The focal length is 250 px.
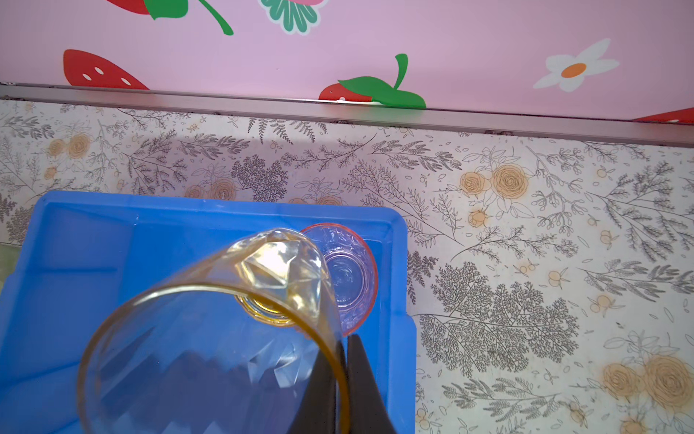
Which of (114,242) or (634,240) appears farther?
(114,242)

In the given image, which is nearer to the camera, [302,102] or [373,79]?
[373,79]

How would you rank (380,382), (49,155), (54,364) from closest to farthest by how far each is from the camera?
(380,382) < (54,364) < (49,155)

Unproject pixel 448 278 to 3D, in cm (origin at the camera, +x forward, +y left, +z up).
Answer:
(27.8, -11.3, -6.3)

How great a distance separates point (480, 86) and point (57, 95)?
0.655m

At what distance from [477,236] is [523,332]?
100 mm

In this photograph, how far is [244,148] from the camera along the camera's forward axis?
336 mm

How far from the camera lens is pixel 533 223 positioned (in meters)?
0.279

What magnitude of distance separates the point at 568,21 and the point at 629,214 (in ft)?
0.660

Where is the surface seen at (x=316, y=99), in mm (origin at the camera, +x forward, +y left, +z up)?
(355, 45, 161)

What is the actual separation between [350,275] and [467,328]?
0.530 ft

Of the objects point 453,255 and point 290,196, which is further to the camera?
point 290,196

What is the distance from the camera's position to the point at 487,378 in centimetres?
25.8

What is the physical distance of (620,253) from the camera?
0.869 ft

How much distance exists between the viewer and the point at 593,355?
252 millimetres

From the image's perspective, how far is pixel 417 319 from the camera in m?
0.274

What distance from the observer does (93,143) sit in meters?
0.366

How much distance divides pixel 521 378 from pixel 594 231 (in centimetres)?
16.6

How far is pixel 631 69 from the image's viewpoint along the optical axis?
24.3cm

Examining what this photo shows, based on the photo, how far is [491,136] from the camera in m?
0.302

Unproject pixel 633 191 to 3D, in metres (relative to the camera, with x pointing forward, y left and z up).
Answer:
(0.274, -0.312, 0.026)

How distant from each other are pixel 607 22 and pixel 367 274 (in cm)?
27.9

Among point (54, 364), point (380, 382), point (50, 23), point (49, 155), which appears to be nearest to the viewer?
point (380, 382)
